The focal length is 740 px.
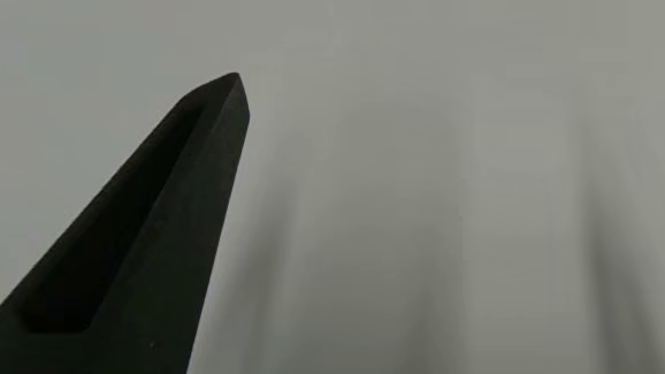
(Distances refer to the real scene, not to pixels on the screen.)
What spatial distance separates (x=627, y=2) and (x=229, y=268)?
21.1 cm

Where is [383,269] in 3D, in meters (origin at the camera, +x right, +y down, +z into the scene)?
(0.016, 0.025, 0.227)

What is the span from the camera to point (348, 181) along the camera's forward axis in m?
0.255

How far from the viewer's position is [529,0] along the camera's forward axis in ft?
1.064

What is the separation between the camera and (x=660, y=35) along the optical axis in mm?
296

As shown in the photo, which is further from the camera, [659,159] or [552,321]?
[659,159]

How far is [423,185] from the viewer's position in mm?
250

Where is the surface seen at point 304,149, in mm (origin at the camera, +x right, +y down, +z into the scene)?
(-9, -14, 269)

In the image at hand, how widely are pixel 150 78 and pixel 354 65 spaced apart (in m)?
0.080

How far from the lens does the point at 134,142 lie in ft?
0.924

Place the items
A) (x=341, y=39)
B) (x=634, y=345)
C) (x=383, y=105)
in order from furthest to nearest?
(x=341, y=39)
(x=383, y=105)
(x=634, y=345)

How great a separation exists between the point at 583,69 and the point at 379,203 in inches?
4.20

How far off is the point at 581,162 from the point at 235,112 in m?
0.165

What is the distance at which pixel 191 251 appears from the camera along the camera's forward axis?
0.100 meters

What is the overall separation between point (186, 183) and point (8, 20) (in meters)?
0.288

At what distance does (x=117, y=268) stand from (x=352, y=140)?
7.21 inches

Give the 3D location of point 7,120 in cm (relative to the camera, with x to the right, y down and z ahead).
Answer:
(-11.6, -2.5, 29.8)

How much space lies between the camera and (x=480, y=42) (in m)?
0.304

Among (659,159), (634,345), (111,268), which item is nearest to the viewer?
(111,268)

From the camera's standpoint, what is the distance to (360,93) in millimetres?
288

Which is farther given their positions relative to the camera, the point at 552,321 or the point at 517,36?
the point at 517,36

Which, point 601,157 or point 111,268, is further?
point 601,157

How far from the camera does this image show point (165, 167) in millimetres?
102
